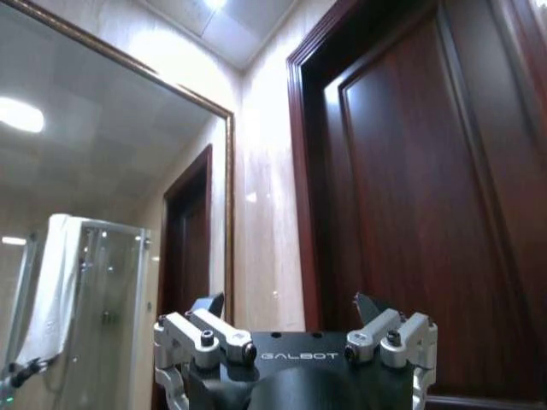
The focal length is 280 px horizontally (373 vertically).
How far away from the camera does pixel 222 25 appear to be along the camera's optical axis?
1.39m

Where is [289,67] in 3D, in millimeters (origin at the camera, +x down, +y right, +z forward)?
(-479, 56, 1260)

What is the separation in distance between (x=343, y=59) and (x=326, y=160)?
326mm

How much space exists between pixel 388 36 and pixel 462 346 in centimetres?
82.1

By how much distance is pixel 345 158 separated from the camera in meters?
1.10

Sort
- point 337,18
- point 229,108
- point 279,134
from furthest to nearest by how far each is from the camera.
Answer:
point 229,108 → point 279,134 → point 337,18

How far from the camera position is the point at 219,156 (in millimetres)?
1393

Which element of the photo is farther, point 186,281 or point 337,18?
point 186,281

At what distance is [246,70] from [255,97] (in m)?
0.20

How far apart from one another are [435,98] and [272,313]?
0.80m

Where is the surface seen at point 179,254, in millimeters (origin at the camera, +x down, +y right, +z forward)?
(207, -573, 1644)

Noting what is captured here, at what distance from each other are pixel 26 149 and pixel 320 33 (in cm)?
102.0

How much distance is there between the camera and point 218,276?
1.36 meters

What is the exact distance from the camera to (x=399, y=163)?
0.93 metres

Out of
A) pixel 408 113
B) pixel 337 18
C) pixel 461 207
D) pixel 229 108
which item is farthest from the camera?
pixel 229 108

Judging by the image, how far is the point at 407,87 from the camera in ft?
3.14

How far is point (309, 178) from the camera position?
109.7cm

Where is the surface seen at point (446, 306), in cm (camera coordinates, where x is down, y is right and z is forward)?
(20.1, 46.4, 75.8)

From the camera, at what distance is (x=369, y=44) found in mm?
1094

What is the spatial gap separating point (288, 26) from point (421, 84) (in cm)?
71.1

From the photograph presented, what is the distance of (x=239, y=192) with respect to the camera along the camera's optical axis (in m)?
1.40

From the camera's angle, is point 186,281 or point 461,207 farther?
point 186,281

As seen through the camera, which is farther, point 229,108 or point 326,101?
point 229,108
